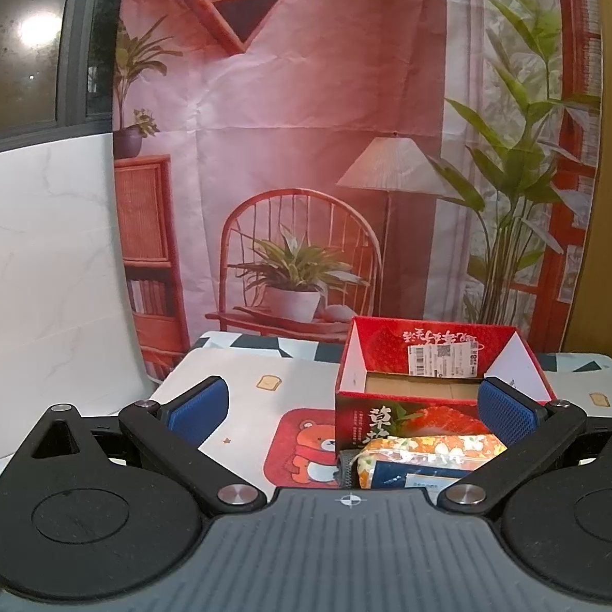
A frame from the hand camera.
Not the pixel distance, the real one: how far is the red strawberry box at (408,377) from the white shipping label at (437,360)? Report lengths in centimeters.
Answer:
6.3 cm
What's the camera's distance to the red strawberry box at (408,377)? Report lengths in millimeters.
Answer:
706 mm
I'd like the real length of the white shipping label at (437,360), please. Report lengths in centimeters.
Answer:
12.9 cm
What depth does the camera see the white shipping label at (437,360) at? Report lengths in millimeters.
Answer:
690 mm
